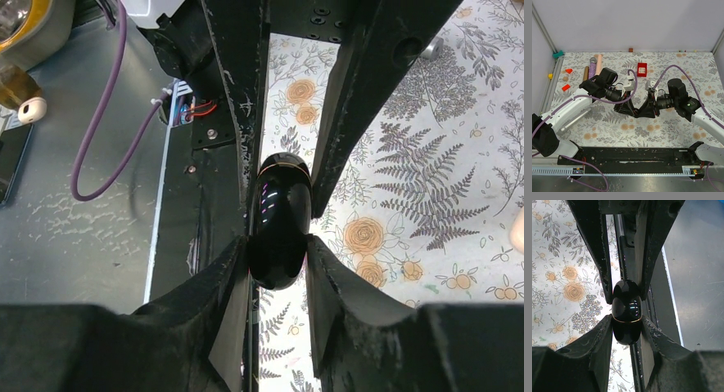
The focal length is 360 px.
How far into the scene is the point at <175, 224>, counting from the camera, in millimetres? Digits only.
Answer:
446
How far into the scene is the point at <54, 165>, counting from the camera, in millimetres? Digits only.
Answer:
593
How far into the scene is the point at <444, 371>, counting from the camera, in millimetres? Digits only.
Answer:
29
How far into the scene is the point at <207, 91>, counting from the camera, in millimetres? Digits only.
Answer:
488
